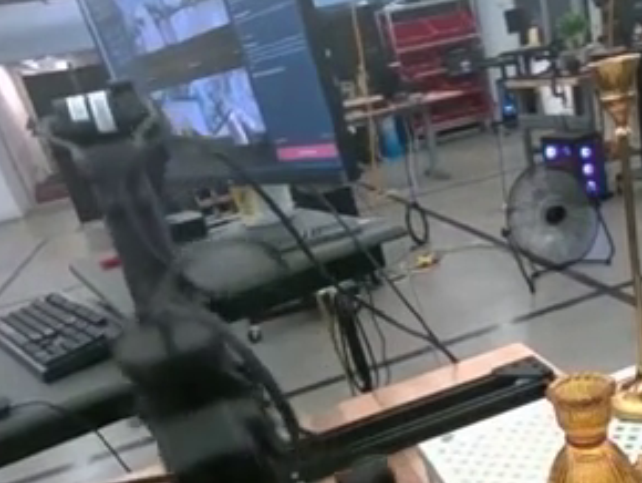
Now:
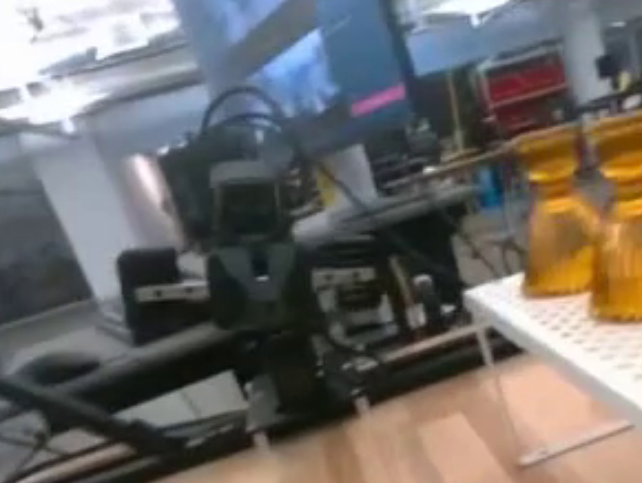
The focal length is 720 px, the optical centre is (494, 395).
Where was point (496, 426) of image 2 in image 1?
out of view
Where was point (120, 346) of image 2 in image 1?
[28, 378]
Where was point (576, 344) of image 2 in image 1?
out of view
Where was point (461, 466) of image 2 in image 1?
out of view
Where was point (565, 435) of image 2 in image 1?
out of view
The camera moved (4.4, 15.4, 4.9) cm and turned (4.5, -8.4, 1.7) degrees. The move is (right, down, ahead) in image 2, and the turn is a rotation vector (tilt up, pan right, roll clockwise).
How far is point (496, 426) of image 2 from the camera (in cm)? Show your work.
Same point in image 1: out of view, so can't triangulate
Depth ≈ 61.4 cm
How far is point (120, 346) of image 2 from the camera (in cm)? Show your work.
Same point in image 1: (28, 378)
Lens distortion: small
Corrected for the turn = (28, 378) rotated by (-4.5, 8.4, -1.7) degrees = (166, 445)
Shift in y = 445 - 346 = 99 px
Pixels from centre = 445 - 395 = 50 px
Depth = (focal length × move down - pixels from centre × move ahead) / shift = (720 × 15.4 - 50 × 4.9) / 99 = (11088 - 245) / 99 = 10843 / 99 = 109.5 cm
